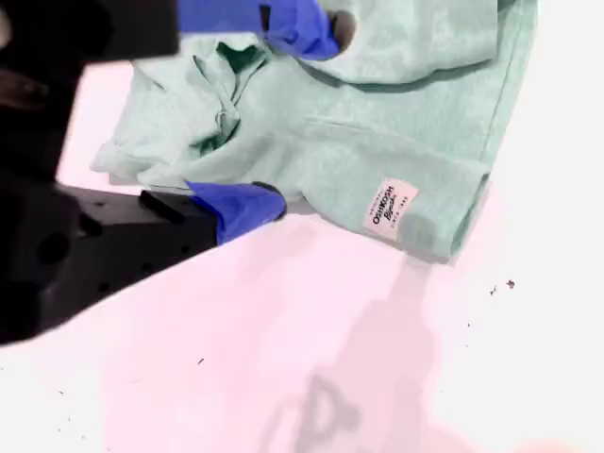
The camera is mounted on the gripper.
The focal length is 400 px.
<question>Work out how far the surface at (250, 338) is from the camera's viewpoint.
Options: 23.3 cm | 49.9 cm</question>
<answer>23.3 cm</answer>
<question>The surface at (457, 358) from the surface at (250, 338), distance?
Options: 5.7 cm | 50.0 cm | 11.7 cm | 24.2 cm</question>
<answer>11.7 cm</answer>
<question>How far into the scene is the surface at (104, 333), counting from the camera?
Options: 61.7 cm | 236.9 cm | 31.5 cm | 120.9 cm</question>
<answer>31.5 cm</answer>
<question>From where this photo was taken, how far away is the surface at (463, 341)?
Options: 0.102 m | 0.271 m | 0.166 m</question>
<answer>0.166 m</answer>
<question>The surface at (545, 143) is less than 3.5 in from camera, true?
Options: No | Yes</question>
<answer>No</answer>
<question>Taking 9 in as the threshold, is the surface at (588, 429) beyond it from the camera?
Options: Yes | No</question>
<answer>No</answer>
